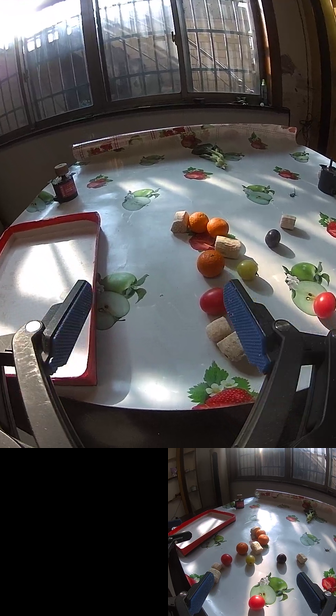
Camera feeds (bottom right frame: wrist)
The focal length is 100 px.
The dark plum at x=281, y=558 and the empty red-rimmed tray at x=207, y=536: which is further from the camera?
The empty red-rimmed tray

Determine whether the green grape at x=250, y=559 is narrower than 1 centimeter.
No

